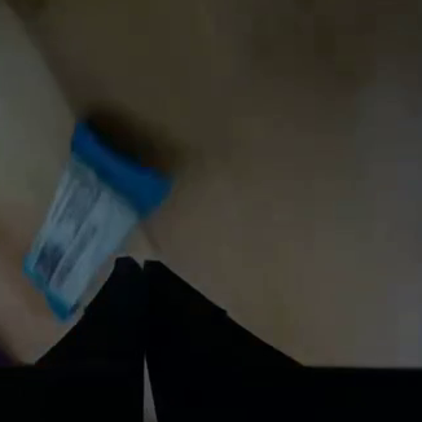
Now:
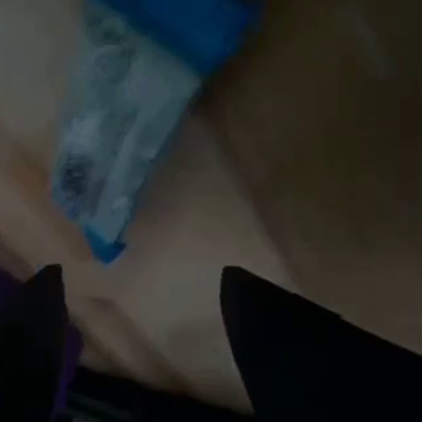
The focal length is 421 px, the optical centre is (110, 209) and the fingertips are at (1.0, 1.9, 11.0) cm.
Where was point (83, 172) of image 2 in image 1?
[55, 257]
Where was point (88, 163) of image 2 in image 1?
[60, 252]
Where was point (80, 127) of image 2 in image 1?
[59, 226]
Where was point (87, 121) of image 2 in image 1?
[65, 223]
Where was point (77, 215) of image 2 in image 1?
[44, 285]
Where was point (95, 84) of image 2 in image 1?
[73, 204]
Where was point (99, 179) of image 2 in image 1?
[67, 264]
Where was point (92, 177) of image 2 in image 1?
[62, 262]
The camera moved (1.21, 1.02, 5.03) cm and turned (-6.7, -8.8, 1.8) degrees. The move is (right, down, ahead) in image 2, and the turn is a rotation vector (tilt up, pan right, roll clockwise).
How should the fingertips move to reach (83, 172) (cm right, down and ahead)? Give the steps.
Same point in image 1: (55, 257)
Lens distortion: small
With the camera's turn undone = (55, 257) rotated by (6.7, 8.8, -1.8) degrees = (121, 208)
Shift in x = 121 - 83 = 38 px
Pixels from centre = 121 - 110 = 11 px
Depth = (focal length · move right - pixels from centre · move ahead) / shift = (421 · 1.21 - 11 · 5.03) / 38 = (509.41 - 55.33) / 38 = 454.08 / 38 = 11.9 cm
Right of the camera = (x - centre x) · depth / focal length = (83 - 110) · 11.9 / 421 = -0.8 cm
Down from the camera = (y - centre y) · depth / focal length = (172 - 209) · 11.9 / 421 = -1.0 cm
From the fingertips = (right, down, depth) - fingertips = (-0.8, -1.0, 11.9) - (1.0, 1.9, 11.0) = (-1.8, -2.9, 0.9) cm
Is that point where the fingertips would close? no
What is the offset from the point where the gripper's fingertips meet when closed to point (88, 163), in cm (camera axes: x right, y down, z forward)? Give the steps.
Same point in image 1: (60, 252)
Lens distortion: small
With the camera's turn undone = (60, 252) rotated by (6.7, 8.8, -1.8) degrees = (126, 203)
Shift in y = 203 - 163 = 40 px
Pixels from centre = 203 - 209 = -6 px
Depth = (focal length · move down - pixels from centre · move ahead) / shift = (421 · 1.02 - (-6) · 5.03) / 40 = (429.42 - (-30.18)) / 40 = 459.6 / 40 = 11.5 cm
Right of the camera = (x - centre x) · depth / focal length = (88 - 110) · 11.5 / 421 = -0.6 cm
Down from the camera = (y - centre y) · depth / focal length = (163 - 209) · 11.5 / 421 = -1.3 cm
From the fingertips = (right, down, depth) - fingertips = (-0.6, -1.3, 11.5) - (1.0, 1.9, 11.0) = (-1.6, -3.2, 0.5) cm
Is that point where the fingertips would close? no
